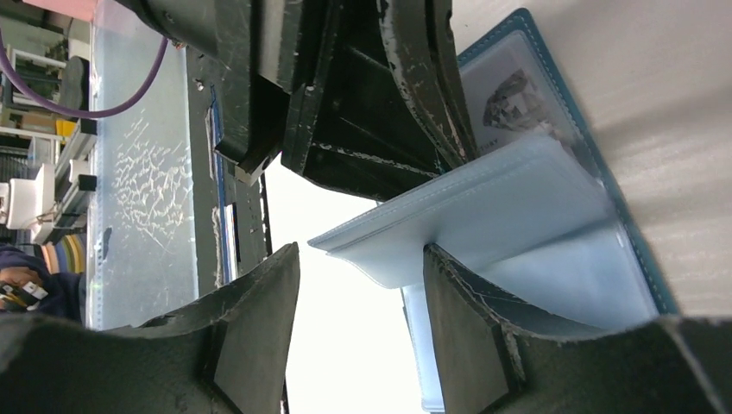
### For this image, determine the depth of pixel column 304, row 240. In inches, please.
about 9.9 inches

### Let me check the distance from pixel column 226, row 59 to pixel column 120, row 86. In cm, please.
about 61.7 centimeters

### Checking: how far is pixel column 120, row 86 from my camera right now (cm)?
about 58.5 centimeters

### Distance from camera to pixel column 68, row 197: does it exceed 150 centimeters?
nope

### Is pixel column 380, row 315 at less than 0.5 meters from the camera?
yep

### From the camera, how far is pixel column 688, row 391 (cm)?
about 3.2 centimeters

